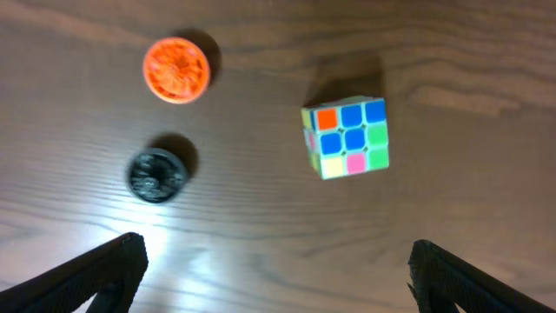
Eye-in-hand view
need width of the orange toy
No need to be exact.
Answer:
5 cm
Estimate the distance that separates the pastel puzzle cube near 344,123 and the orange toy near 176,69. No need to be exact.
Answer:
14 cm
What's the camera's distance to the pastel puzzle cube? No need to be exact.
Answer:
22 cm
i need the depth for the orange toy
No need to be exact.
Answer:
23 cm
